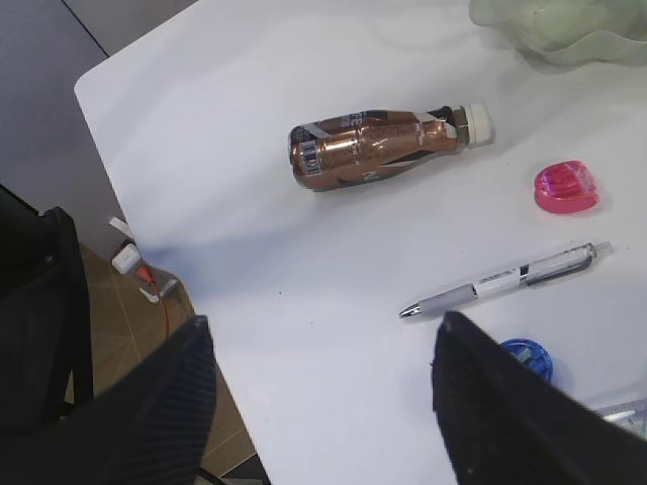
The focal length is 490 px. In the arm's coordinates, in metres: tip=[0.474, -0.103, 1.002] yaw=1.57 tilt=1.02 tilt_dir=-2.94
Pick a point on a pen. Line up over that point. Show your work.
Pen: at (578, 258)
Going straight down, the gripper lands at: (431, 451)
Offset right in the image ~ 0.114 m
Offset up in the image ~ 0.114 m
Image right, in the arm's axes = (cos(yaw), sin(yaw)) = (cos(1.57), sin(1.57)) = (0.001, 1.000)
Image up, in the arm's axes = (-sin(yaw), cos(yaw)) = (-1.000, 0.001)
Move = offset right * image right + offset up * image up = 0.114 * (0.001, 1.000) + 0.114 * (-1.000, 0.001) = (-0.114, 0.114) m
New position = tip + move = (0.474, -0.103) + (-0.114, 0.114) = (0.360, 0.011) m
Length of the move = sqrt((-0.114)**2 + 0.114**2) = 0.161 m
Already lined up (within 0.02 m)? 0.161 >= 0.02, so no
